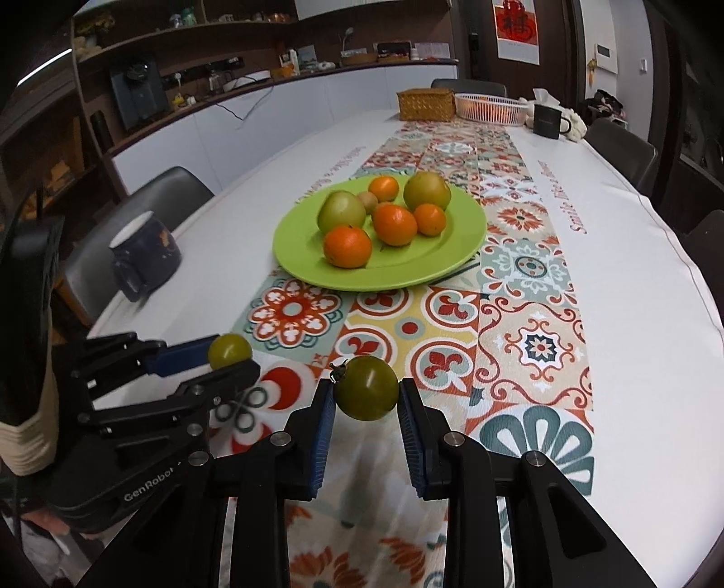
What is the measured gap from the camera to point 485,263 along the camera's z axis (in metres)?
0.234

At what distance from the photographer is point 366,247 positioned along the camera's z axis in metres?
0.222

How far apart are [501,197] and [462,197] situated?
82 mm

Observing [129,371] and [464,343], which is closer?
[129,371]

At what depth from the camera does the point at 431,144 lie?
48.9 centimetres

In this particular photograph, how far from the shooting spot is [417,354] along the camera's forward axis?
0.184 m

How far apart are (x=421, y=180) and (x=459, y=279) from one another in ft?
0.366

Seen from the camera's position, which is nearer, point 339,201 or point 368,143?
point 339,201

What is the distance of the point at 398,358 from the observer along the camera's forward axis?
0.602 ft

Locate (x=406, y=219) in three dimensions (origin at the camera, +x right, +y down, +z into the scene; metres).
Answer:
(0.035, -0.079, 0.230)

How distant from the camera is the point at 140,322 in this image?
256 millimetres

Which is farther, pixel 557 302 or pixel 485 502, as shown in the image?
pixel 557 302

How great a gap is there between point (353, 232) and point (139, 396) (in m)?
0.248

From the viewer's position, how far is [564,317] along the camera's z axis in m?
0.181

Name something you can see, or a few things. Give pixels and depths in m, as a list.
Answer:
- darker green tomato (368, 393): 0.106 m

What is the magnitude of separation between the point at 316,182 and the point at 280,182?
8.3cm

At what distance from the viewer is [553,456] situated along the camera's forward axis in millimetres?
120

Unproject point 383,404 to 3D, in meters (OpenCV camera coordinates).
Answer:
(0.007, 0.037, 0.108)
